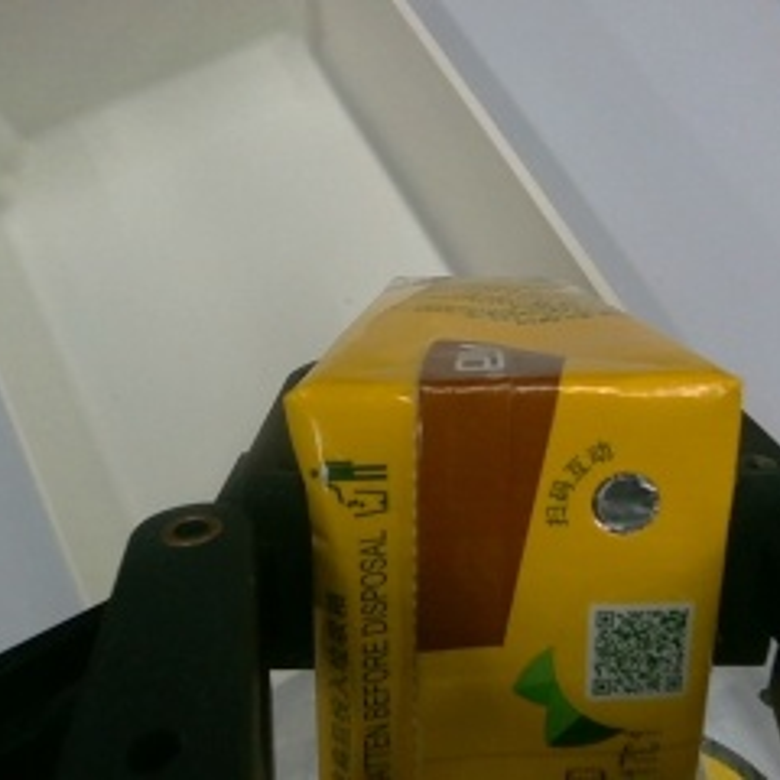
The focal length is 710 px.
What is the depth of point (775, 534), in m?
0.078
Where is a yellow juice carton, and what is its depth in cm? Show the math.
Position in the image: (515, 430)
Edge pixels: (313, 529), (726, 529)
Size in pixels = 726 - 313 = 413 px
Physical size ≈ 4.2 cm
Distance from the camera = focal length × physical size / size in pixels = 710 × 4.2 / 413 = 7.2 cm
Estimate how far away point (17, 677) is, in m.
0.065
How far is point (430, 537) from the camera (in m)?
0.071
